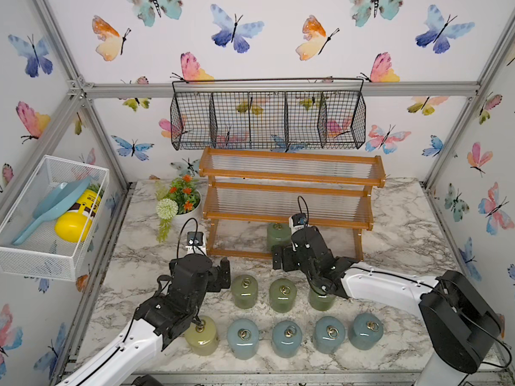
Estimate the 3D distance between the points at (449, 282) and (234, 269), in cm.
63.4
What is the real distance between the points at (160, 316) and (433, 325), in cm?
44.4
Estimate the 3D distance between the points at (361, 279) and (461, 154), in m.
0.76
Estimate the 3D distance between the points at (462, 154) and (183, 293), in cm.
102.1
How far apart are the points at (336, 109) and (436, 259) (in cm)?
57.3
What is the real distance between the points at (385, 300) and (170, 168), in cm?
91.2
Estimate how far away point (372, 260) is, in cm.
102.7
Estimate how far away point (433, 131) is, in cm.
109.3
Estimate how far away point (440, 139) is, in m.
1.12
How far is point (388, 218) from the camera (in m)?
1.14
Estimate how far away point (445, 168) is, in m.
1.17
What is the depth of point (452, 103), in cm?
100.7
